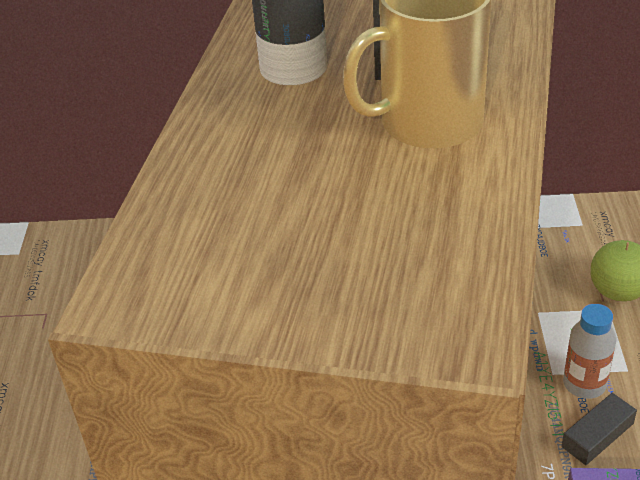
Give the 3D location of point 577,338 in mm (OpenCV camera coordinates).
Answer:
(253, 97, 988)

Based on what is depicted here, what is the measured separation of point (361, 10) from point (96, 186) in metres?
1.645

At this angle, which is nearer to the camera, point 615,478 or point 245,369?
point 245,369

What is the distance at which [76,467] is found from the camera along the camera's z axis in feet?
3.285

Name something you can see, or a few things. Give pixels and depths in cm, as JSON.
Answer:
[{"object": "block", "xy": [598, 428], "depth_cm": 97.0}, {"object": "bottle", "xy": [590, 352], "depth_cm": 98.2}]

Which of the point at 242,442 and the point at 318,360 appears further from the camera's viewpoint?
the point at 242,442

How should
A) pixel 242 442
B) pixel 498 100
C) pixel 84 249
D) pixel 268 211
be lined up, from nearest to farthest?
pixel 242 442 → pixel 268 211 → pixel 498 100 → pixel 84 249

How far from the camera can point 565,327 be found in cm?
110.1

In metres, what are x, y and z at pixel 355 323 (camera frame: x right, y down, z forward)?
(0.023, 0.054, 0.656)

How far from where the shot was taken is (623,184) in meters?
2.378

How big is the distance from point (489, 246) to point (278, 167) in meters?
0.181

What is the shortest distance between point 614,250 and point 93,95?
1.986m

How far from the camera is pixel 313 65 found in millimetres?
862

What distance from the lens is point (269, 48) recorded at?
850mm

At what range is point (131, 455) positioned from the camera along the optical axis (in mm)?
734

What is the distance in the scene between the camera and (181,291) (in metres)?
0.687

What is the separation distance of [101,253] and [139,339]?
9.3cm

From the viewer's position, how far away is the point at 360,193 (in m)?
0.754
